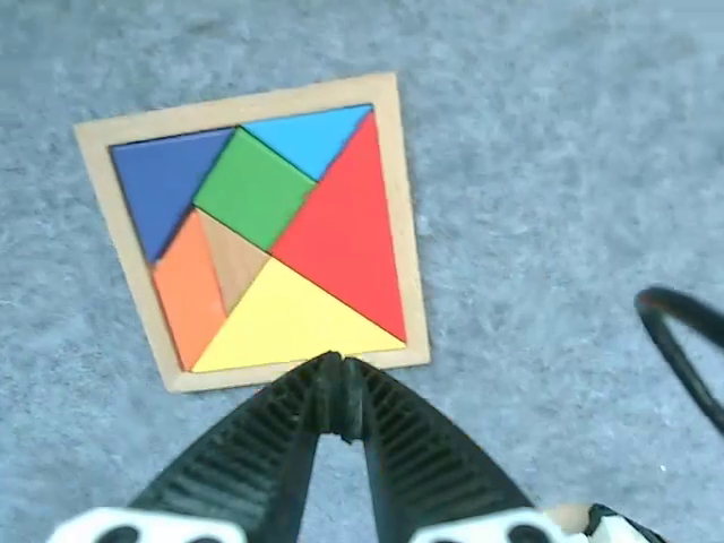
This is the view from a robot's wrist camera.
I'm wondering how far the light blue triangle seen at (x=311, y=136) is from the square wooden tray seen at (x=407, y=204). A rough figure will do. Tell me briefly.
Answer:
About 4 cm apart.
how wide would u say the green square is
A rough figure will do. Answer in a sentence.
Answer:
I'd put it at 3 cm.
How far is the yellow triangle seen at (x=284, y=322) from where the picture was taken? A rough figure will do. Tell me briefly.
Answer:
21 cm or so.
